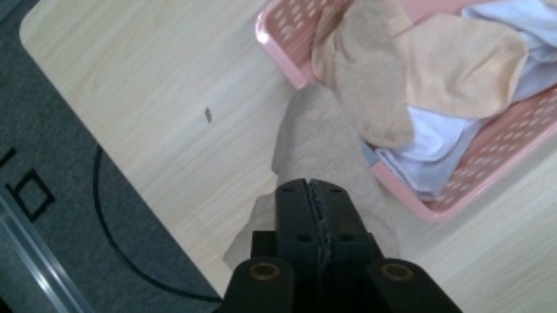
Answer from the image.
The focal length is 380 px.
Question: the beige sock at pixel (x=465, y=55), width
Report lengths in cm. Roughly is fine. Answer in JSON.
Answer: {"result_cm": 9}

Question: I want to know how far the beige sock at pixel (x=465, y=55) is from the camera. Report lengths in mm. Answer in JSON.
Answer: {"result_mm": 320}

